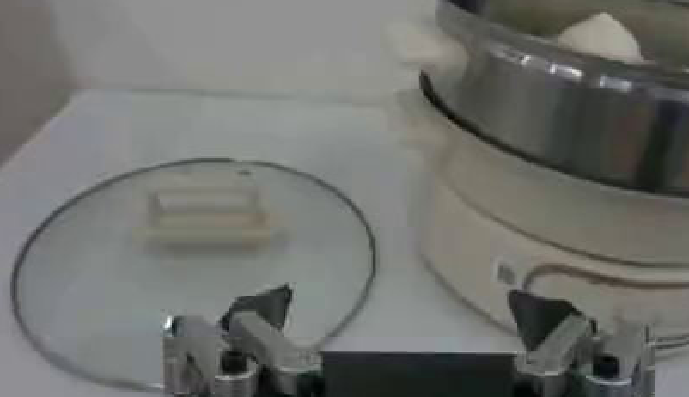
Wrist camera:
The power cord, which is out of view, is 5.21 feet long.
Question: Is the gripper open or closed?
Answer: Open

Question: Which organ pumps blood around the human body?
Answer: The heart

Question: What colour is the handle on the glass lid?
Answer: The handle is cream.

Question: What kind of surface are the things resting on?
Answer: A plain white tabletop

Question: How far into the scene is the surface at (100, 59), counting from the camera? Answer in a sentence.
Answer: The surface at (100, 59) lies at roughly 29.4 inches from the camera.

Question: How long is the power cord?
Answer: 5.21 feet

